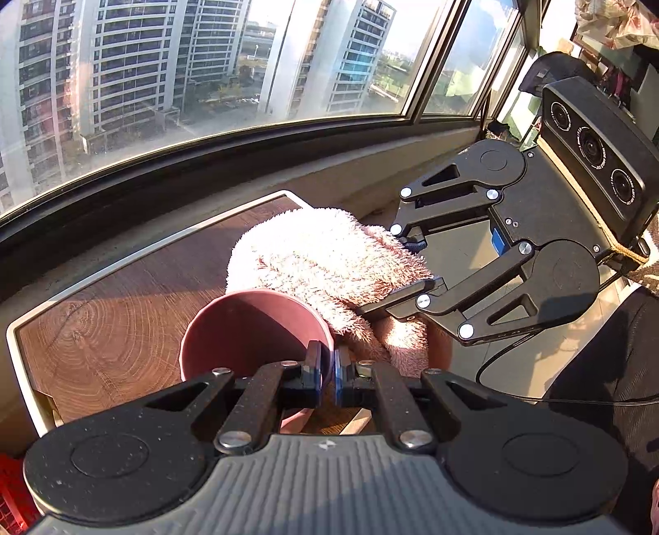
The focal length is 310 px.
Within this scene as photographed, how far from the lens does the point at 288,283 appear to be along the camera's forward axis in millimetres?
160

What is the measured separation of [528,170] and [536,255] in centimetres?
5.8

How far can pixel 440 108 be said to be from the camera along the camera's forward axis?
114.5 cm

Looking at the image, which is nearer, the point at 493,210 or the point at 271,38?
the point at 493,210

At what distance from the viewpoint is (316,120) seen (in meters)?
0.59

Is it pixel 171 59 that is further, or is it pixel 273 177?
pixel 273 177

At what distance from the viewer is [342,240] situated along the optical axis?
15.6 centimetres

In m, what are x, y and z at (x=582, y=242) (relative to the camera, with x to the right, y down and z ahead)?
(0.136, -0.017, 0.121)

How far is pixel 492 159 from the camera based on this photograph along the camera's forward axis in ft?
0.53

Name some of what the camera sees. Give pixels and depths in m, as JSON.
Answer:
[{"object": "pink container", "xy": [246, 324], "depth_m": 0.163}, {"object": "wood-grain table", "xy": [103, 312], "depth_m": 0.223}]

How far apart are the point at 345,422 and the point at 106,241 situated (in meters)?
0.32

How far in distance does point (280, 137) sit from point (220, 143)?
4.44 inches

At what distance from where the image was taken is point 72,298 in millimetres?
218

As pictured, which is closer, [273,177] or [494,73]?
[273,177]

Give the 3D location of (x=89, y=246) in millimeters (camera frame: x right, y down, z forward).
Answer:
(-270, -32, 276)

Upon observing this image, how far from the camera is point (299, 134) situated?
1.694 ft

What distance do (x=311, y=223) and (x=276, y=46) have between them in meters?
0.42

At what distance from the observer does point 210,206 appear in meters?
0.39
